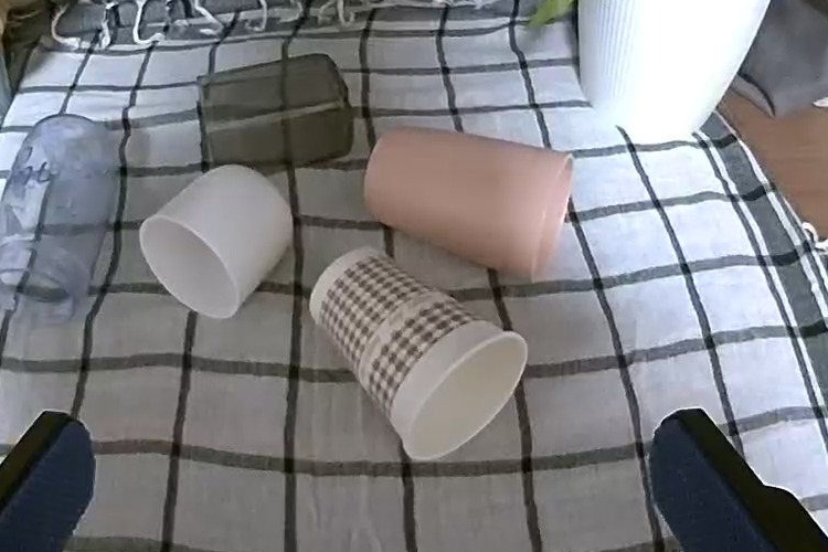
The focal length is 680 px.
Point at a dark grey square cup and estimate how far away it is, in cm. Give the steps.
Location: (274, 118)
Endpoints: (200, 128), (350, 102)
Size in the image = sqrt((350 - 200)^2 + (128 - 102)^2) = 152 px
True size: about 9.4 cm
Depth = focal length * true size / size in the image = 680 * 9.4 / 152 = 42.1 cm
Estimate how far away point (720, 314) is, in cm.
35.7
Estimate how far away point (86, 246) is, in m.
0.402
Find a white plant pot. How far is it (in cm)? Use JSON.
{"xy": [671, 38], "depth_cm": 38.8}
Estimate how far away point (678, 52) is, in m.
0.394
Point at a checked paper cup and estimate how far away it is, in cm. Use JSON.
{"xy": [417, 351], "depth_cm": 28.3}
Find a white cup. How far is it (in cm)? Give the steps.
Location: (218, 241)
Endpoints: (177, 194), (263, 280)
Size in the image = sqrt((263 - 177)^2 + (280 - 194)^2) = 122 px
True size: about 6.3 cm
Depth = focal length * true size / size in the image = 680 * 6.3 / 122 = 35.1 cm
